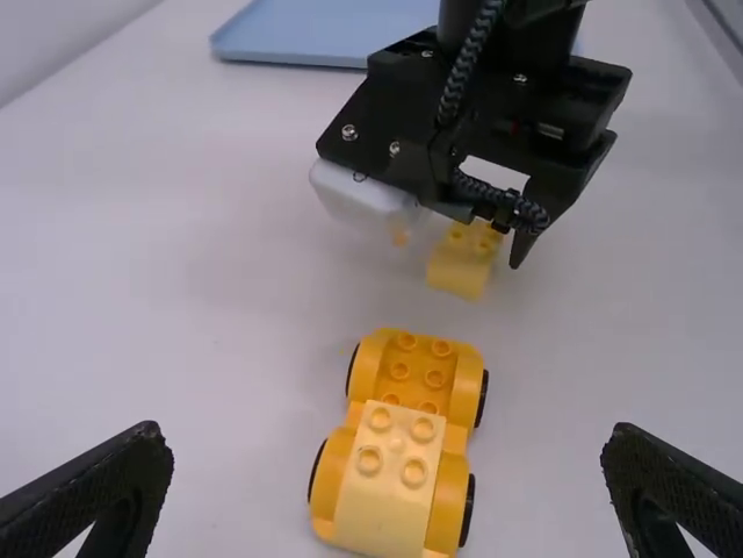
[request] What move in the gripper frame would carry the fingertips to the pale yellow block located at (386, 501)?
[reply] right 1 mm; down 61 mm; forward 35 mm
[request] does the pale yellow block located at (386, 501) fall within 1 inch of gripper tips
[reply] no
